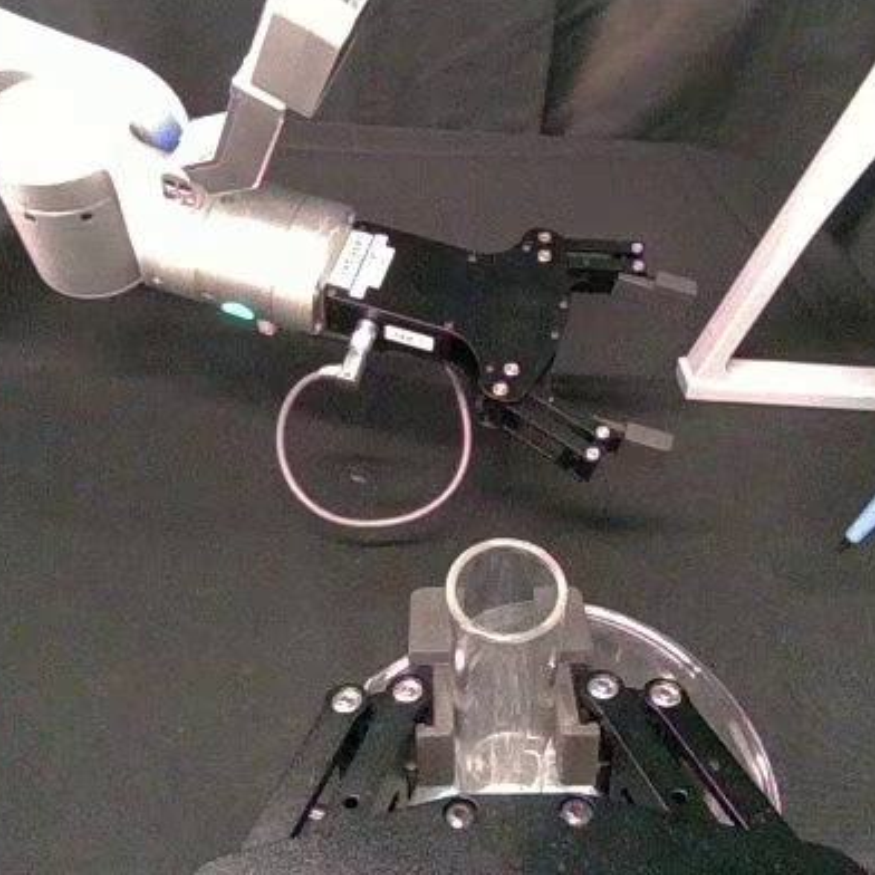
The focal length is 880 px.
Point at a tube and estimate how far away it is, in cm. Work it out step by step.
Location: (507, 594)
Opposite edges: (454, 665), (556, 665)
Size in pixels = 556 - 454 = 102 px
Actual size ≈ 1.7 cm
Depth = focal length * actual size / size in pixels = 880 * 1.7 / 102 = 14.7 cm
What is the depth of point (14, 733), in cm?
32.0
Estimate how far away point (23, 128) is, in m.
0.347
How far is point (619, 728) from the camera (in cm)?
13.5
